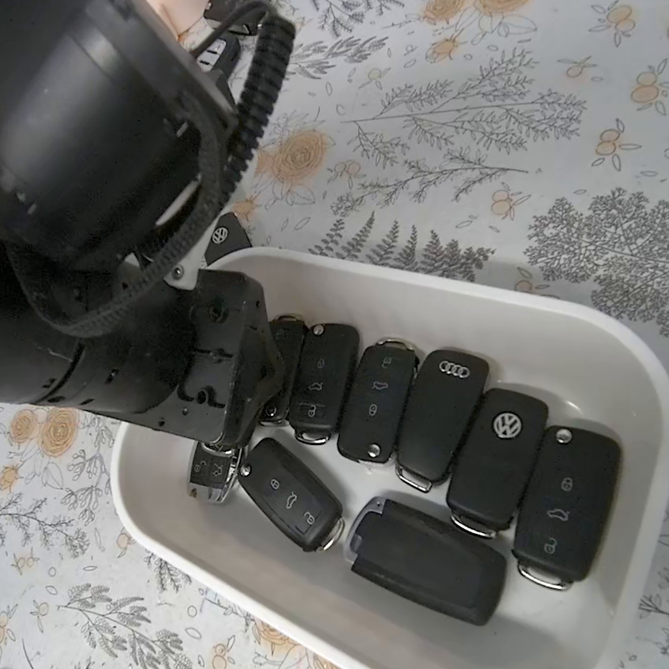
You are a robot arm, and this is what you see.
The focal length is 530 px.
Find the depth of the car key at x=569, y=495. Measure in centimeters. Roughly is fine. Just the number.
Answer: 24
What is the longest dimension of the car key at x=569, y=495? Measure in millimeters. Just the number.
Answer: 69
